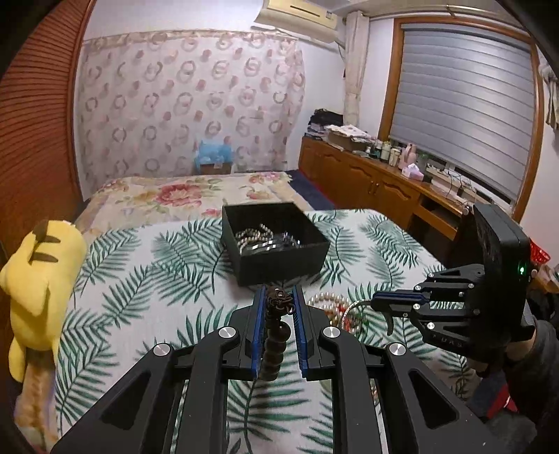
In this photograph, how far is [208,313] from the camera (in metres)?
0.233

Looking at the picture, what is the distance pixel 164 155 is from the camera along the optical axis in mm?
1745

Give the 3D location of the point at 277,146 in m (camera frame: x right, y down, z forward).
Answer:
(-0.018, -0.979, 2.169)

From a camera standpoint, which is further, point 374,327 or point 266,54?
point 266,54

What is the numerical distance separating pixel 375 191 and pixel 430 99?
3.492ft

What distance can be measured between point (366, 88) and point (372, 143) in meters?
0.719

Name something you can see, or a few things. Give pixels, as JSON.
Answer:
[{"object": "yellow plush toy", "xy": [38, 279]}]

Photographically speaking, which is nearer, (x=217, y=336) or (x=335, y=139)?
(x=217, y=336)

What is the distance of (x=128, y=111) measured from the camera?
1.337 metres

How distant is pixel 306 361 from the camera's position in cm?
6.9

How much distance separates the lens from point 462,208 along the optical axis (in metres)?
1.002

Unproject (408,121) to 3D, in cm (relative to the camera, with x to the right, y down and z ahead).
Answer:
(119.2, -107.4, 150.9)

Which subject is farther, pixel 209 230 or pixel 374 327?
pixel 209 230

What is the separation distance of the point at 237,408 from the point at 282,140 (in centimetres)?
234.1

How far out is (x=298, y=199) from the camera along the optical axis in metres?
1.264

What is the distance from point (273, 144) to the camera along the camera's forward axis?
2.135 m

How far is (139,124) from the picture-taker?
146.6 centimetres
